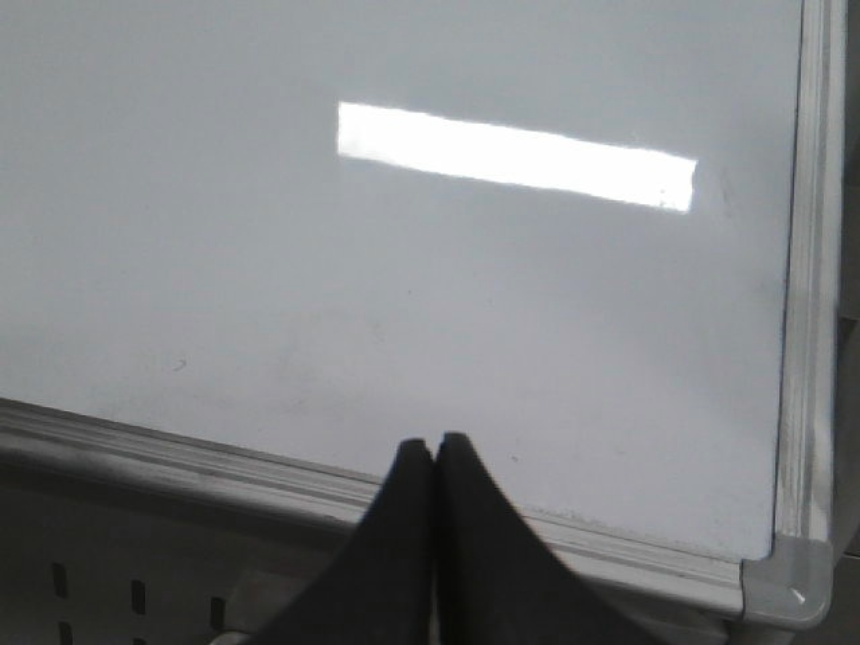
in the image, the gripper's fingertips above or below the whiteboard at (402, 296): Below.
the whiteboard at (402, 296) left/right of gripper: Left.
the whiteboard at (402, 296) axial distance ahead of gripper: 143 mm.
